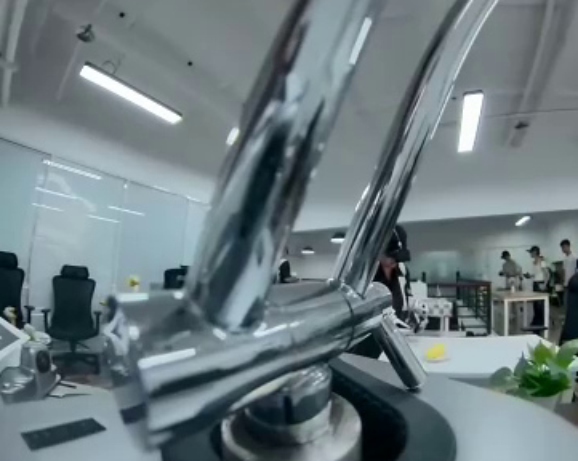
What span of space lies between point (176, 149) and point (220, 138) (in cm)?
78.0

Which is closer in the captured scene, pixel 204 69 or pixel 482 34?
pixel 482 34

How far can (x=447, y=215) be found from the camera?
3.466 m

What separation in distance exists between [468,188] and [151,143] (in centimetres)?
516.0

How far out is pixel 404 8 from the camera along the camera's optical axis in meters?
1.642

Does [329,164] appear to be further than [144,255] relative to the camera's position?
Yes

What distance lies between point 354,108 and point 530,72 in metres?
2.349

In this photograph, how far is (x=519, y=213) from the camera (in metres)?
2.822

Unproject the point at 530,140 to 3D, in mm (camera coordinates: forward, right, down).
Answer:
(2632, 3871, -1506)

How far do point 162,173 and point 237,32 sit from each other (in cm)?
234.5

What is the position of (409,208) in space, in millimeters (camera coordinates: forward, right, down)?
(3834, 2063, -377)

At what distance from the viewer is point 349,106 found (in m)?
3.215

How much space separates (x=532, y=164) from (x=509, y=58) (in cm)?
207.1

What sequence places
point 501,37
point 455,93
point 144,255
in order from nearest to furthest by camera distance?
point 501,37 < point 455,93 < point 144,255

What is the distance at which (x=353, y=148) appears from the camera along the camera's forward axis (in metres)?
4.292

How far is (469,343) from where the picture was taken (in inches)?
39.75

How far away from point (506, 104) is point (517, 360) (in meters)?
3.512

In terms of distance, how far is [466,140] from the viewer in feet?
7.462

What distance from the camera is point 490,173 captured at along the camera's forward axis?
10.278 ft

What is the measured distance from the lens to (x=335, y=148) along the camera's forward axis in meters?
4.411

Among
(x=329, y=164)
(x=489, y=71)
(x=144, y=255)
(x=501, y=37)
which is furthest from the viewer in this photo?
(x=329, y=164)

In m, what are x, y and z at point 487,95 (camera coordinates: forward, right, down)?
(2.309, 2.579, -1.838)
